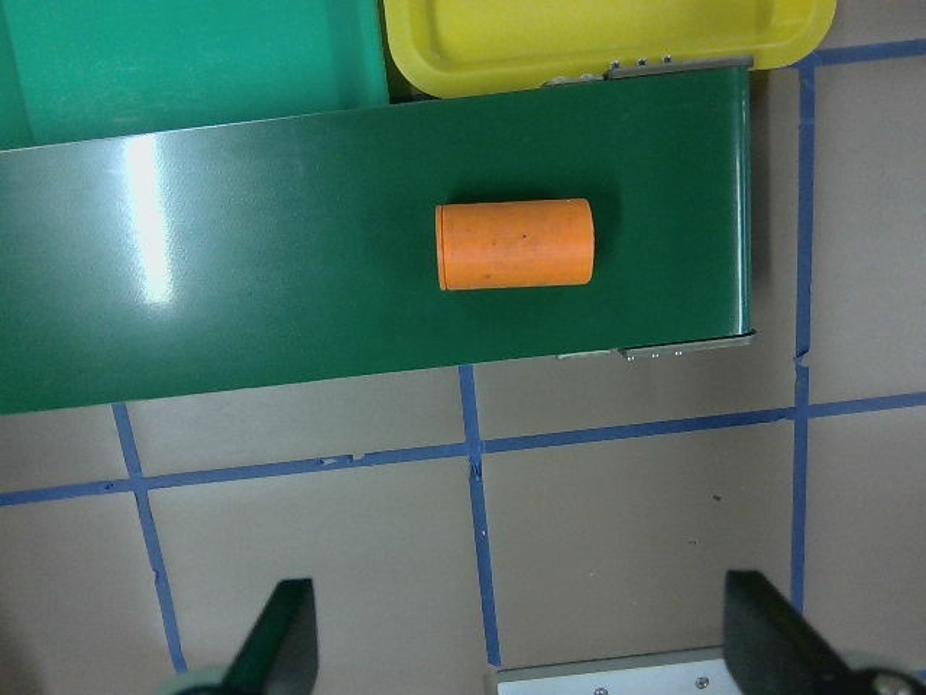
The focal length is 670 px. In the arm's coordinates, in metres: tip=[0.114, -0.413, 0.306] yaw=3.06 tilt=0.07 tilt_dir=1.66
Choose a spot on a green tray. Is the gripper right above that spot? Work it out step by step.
Green tray: pixel (249, 254)
Where the gripper would land: (478, 349)
Offset right in the image: about -0.130 m
Offset up in the image: about 0.073 m
Image right, in the arm's axes = (cos(yaw), sin(yaw)) = (cos(3.06), sin(3.06)) = (-0.997, 0.082)
Image up, in the arm's axes = (-sin(yaw), cos(yaw)) = (-0.082, -0.997)
Move = offset right * image right + offset up * image up = -0.130 * (-0.997, 0.082) + 0.073 * (-0.082, -0.997) = (0.124, -0.083) m
Target = tip + move = (0.114, -0.413) + (0.124, -0.083) = (0.238, -0.496) m
Distance to move = sqrt(0.124^2 + (-0.083)^2) = 0.149 m
Lined up (within 0.02 m)? 0.149 >= 0.02, so no
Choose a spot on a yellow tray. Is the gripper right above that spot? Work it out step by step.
Yellow tray: pixel (455, 47)
Where the gripper would land: (478, 349)
Offset right in the image: about -0.011 m
Offset up in the image: about 0.196 m
Image right, in the arm's axes = (cos(yaw), sin(yaw)) = (cos(3.06), sin(3.06)) = (-0.997, 0.082)
Image up, in the arm's axes = (-sin(yaw), cos(yaw)) = (-0.082, -0.997)
Move = offset right * image right + offset up * image up = -0.011 * (-0.997, 0.082) + 0.196 * (-0.082, -0.997) = (-0.005, -0.196) m
Target = tip + move = (0.114, -0.413) + (-0.005, -0.196) = (0.109, -0.609) m
Distance to move = sqrt((-0.005)^2 + (-0.196)^2) = 0.196 m
Lined up (within 0.02 m)? 0.196 >= 0.02, so no
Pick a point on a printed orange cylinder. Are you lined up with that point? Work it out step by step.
Printed orange cylinder: pixel (531, 242)
Where the gripper would land: (478, 349)
Offset right in the image: about 0.026 m
Offset up in the image: about 0.076 m
Image right, in the arm's axes = (cos(yaw), sin(yaw)) = (cos(3.06), sin(3.06)) = (-0.997, 0.082)
Image up, in the arm's axes = (-sin(yaw), cos(yaw)) = (-0.082, -0.997)
Move = offset right * image right + offset up * image up = 0.026 * (-0.997, 0.082) + 0.076 * (-0.082, -0.997) = (-0.032, -0.074) m
Target = tip + move = (0.114, -0.413) + (-0.032, -0.074) = (0.082, -0.487) m
Distance to move = sqrt((-0.032)^2 + (-0.074)^2) = 0.081 m
Lined up (within 0.02 m)? 0.081 >= 0.02, so no
